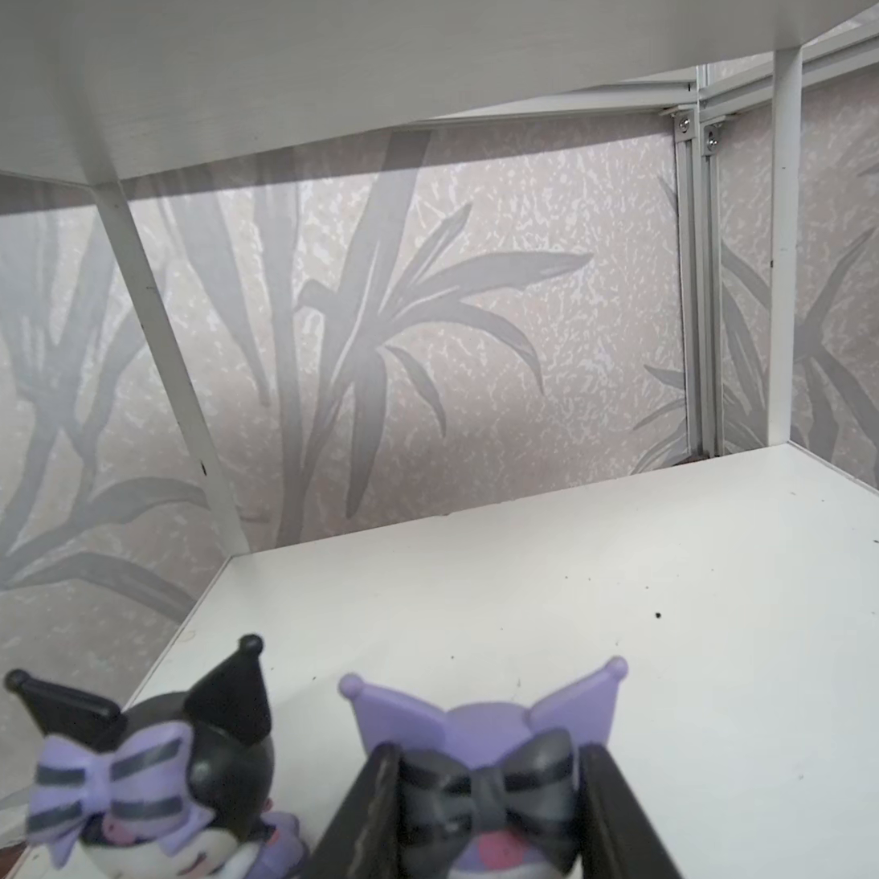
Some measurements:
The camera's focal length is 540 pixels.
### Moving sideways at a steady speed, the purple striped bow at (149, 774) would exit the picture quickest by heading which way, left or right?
left

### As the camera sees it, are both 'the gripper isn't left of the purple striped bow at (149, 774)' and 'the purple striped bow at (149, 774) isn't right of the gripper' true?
yes

